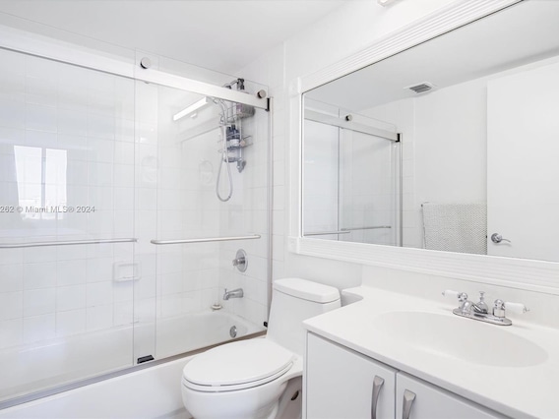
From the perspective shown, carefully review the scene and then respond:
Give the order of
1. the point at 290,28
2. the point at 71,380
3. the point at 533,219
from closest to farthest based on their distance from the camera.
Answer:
the point at 533,219 < the point at 71,380 < the point at 290,28

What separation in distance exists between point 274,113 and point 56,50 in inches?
50.1

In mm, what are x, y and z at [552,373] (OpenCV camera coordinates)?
(666, 399, 743)

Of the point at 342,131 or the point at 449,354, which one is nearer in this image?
the point at 449,354

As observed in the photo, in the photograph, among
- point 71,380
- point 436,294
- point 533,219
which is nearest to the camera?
point 533,219

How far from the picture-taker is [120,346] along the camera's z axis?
1859mm

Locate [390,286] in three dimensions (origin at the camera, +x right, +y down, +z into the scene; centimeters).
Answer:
(52, 36, 144)

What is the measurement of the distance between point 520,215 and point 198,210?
1.70 m

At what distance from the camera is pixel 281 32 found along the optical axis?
204 centimetres

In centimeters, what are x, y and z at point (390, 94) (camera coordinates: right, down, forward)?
(56, -57, 154)

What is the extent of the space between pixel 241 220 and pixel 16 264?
1.31 m

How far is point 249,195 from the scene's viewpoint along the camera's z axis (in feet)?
7.34

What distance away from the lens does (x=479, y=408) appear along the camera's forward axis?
668mm

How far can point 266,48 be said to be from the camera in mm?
2253

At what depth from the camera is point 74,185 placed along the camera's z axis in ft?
5.88

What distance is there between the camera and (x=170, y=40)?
7.18 feet

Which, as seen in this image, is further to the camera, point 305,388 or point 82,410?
point 82,410

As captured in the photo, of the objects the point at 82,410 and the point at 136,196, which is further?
the point at 136,196

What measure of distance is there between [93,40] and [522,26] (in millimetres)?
2079

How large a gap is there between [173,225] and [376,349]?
1.46m

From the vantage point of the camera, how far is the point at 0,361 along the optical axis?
166 cm

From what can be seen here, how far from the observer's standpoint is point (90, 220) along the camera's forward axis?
188 cm

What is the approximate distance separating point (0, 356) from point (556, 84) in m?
2.81
